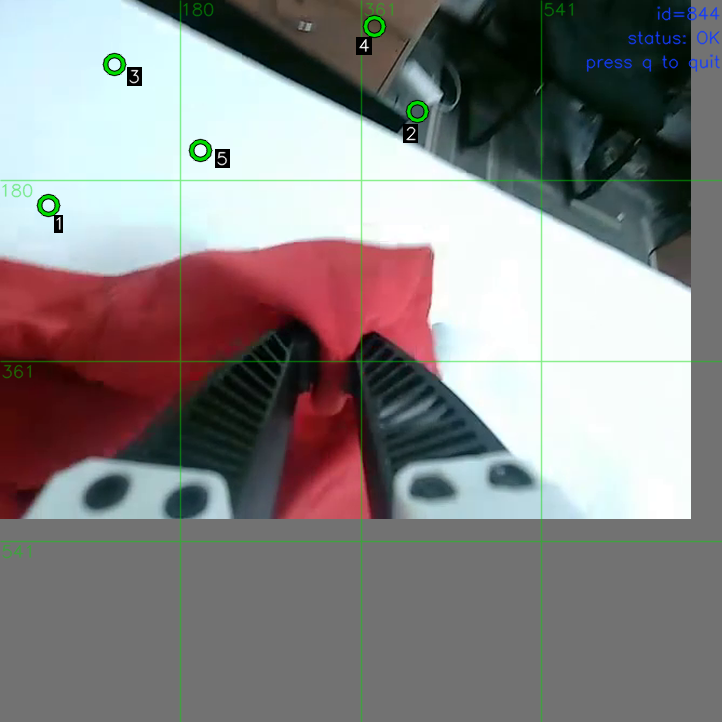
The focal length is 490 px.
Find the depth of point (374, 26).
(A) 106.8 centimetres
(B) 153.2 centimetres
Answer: (A) 106.8 centimetres
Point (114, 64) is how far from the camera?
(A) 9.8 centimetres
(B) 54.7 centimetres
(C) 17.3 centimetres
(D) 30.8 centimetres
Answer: (D) 30.8 centimetres
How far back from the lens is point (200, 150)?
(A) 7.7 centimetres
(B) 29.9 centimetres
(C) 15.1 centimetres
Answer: (B) 29.9 centimetres
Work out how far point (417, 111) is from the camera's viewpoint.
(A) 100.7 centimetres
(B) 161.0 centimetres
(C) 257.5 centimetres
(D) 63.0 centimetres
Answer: (B) 161.0 centimetres
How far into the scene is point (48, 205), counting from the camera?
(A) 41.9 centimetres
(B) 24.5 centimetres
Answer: (B) 24.5 centimetres
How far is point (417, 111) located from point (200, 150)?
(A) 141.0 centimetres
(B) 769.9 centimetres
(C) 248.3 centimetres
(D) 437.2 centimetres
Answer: (A) 141.0 centimetres
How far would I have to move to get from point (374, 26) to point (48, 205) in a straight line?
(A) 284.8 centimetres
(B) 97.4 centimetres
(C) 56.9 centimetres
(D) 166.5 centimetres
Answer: (B) 97.4 centimetres
